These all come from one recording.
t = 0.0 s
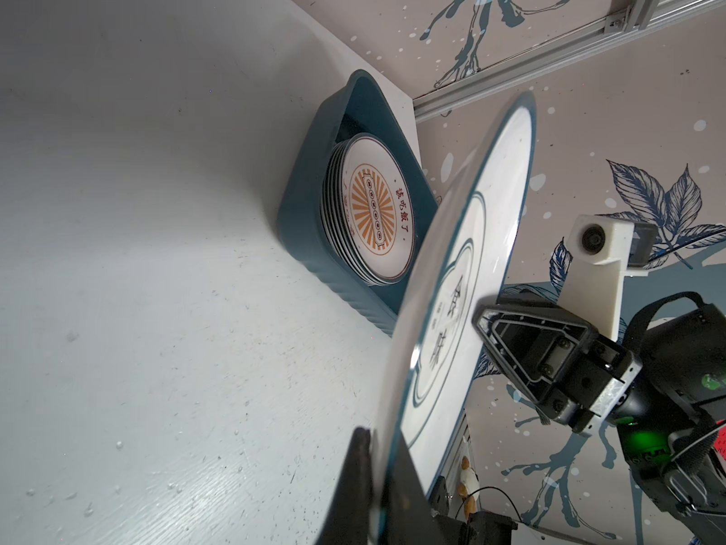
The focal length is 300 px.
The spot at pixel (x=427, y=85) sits 672 millimetres from the camera.
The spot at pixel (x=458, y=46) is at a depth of 553 millimetres.
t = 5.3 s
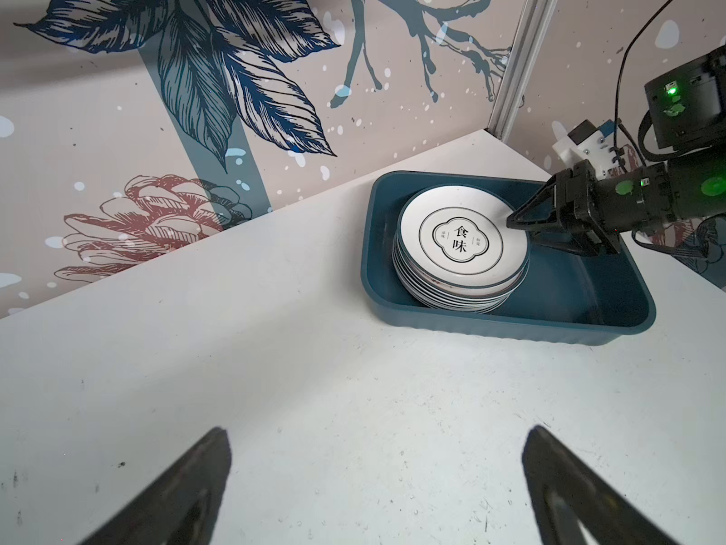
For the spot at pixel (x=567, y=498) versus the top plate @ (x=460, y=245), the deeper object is the top plate @ (x=460, y=245).
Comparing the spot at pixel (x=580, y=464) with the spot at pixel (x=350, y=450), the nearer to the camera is the spot at pixel (x=580, y=464).
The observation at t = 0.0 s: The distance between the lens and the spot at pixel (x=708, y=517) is 237 millimetres.
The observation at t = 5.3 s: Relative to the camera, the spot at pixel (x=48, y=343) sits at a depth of 401 millimetres.
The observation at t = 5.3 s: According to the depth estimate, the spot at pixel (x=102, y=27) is 320 millimetres from the camera.
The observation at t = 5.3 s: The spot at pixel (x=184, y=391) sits 366 millimetres from the camera.
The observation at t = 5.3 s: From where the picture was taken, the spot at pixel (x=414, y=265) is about 405 millimetres away.
